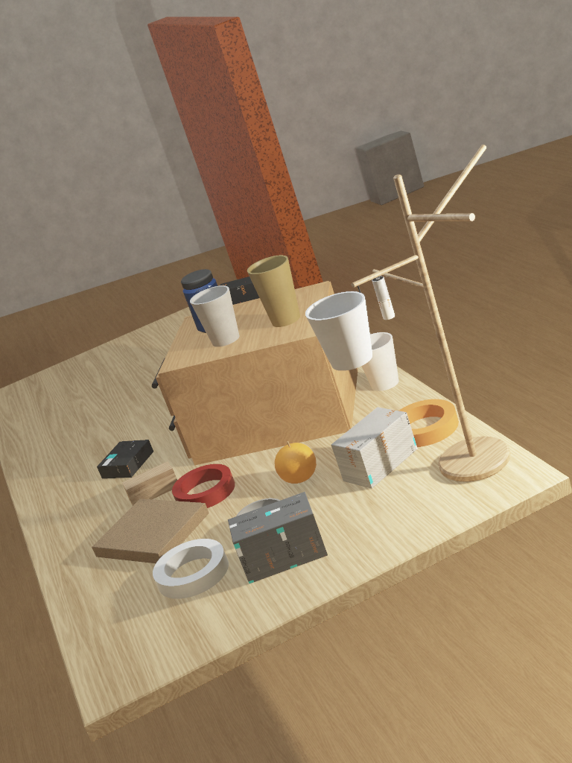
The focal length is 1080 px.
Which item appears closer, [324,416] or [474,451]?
[474,451]

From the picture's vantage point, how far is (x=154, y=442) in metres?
2.077

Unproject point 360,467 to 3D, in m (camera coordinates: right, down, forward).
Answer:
(0.116, 0.134, 1.679)

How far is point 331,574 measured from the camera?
1520 mm

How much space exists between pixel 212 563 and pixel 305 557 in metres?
0.142

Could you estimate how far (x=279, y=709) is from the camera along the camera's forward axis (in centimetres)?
220.7

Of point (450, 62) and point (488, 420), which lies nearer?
point (488, 420)

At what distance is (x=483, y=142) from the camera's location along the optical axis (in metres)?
5.055

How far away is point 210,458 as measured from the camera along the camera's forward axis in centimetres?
193.0

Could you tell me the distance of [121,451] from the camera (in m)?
2.020

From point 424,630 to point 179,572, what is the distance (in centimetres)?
82.1

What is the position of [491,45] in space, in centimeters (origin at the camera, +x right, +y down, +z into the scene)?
(92.6, -151.7, 487.3)

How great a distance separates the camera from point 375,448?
5.518 ft

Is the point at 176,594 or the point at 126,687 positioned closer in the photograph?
the point at 126,687

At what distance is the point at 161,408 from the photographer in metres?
2.206

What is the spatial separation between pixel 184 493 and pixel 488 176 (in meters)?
3.447

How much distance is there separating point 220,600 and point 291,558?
0.119 m
